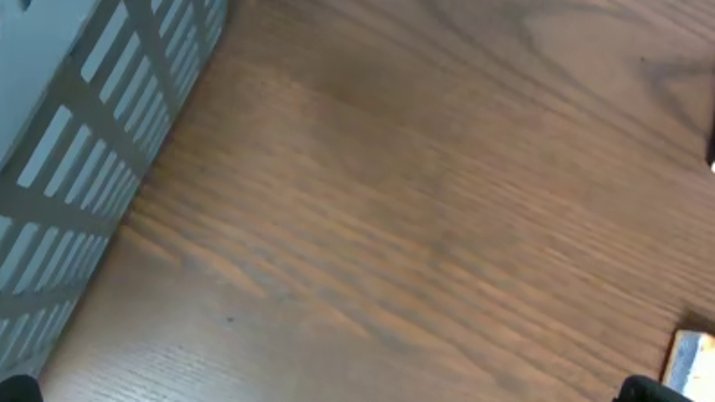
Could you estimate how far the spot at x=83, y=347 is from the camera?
0.35 m
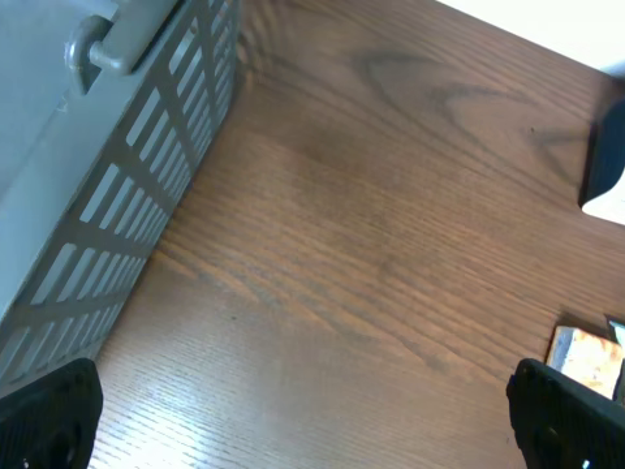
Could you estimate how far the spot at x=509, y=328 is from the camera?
0.40 m
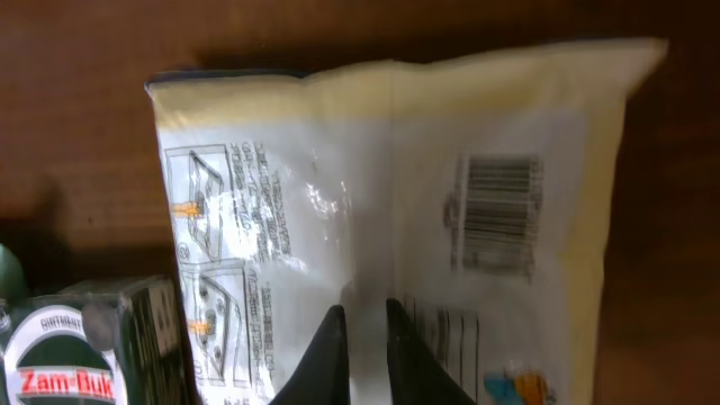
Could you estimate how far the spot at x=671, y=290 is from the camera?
0.10 m
